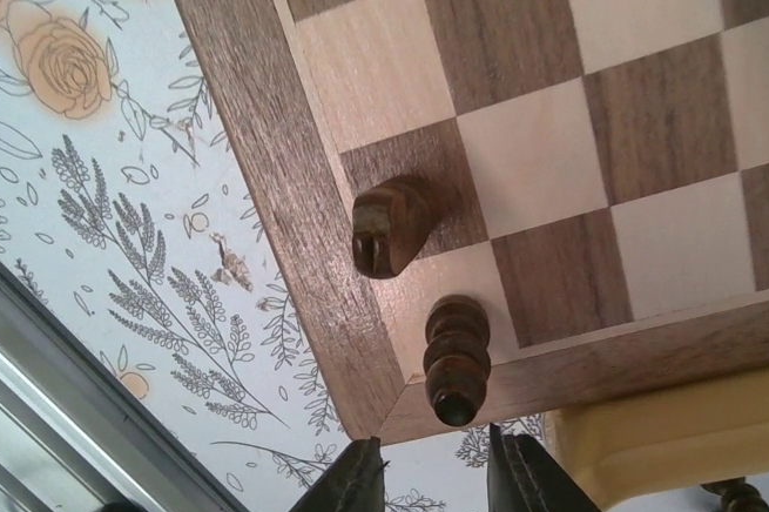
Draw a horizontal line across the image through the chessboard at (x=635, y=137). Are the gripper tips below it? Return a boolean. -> True.
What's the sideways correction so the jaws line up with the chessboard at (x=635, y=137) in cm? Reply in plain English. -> The TCP must translate sideways to align with the chessboard at (x=635, y=137), by 4.3cm right.
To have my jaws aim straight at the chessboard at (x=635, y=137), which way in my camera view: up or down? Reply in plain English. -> Pointing the TCP at the chessboard at (x=635, y=137) means moving it in the image up.
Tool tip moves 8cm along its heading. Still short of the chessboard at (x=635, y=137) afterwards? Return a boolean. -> False
